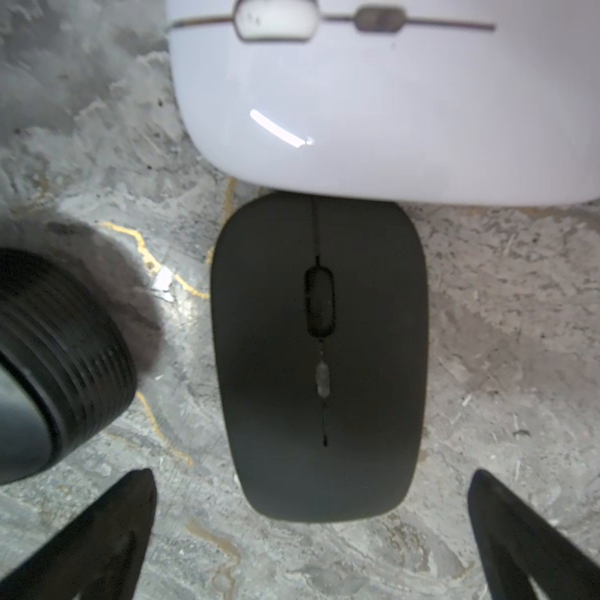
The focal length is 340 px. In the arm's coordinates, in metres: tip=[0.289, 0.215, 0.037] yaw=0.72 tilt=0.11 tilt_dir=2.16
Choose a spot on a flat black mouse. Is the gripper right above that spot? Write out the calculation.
Flat black mouse: pixel (317, 358)
Where the gripper would land: (314, 463)
Error right in the picture: about 0.001 m
Error up in the picture: about 0.035 m
Picture right, in the arm's axes = (cos(yaw), sin(yaw)) = (cos(0.72), sin(0.72)) = (0.752, 0.659)
Picture up, in the arm's axes = (-sin(yaw), cos(yaw)) = (-0.659, 0.752)
Move = error right * picture right + error up * picture up = 0.001 * (0.752, 0.659) + 0.035 * (-0.659, 0.752) = (-0.022, 0.027) m
New position = tip + move = (0.289, 0.215) + (-0.022, 0.027) = (0.267, 0.242) m
Length of the move = sqrt((-0.022)^2 + 0.027^2) = 0.035 m
Lined up (within 0.02 m)? 0.035 >= 0.02, so no
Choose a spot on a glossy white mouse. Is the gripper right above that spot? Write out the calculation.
Glossy white mouse: pixel (421, 104)
Where the gripper would land: (314, 463)
Error right in the picture: about 0.020 m
Error up in the picture: about 0.091 m
Picture right, in the arm's axes = (cos(yaw), sin(yaw)) = (cos(0.72), sin(0.72)) = (0.752, 0.659)
Picture up, in the arm's axes = (-sin(yaw), cos(yaw)) = (-0.659, 0.752)
Move = error right * picture right + error up * picture up = 0.020 * (0.752, 0.659) + 0.091 * (-0.659, 0.752) = (-0.045, 0.082) m
New position = tip + move = (0.289, 0.215) + (-0.045, 0.082) = (0.244, 0.297) m
Length of the move = sqrt((-0.045)^2 + 0.082^2) = 0.094 m
Lined up (within 0.02 m)? 0.094 >= 0.02, so no
